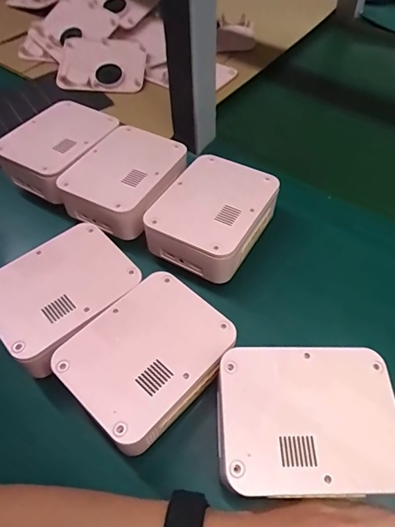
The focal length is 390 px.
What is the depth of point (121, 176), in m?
0.41
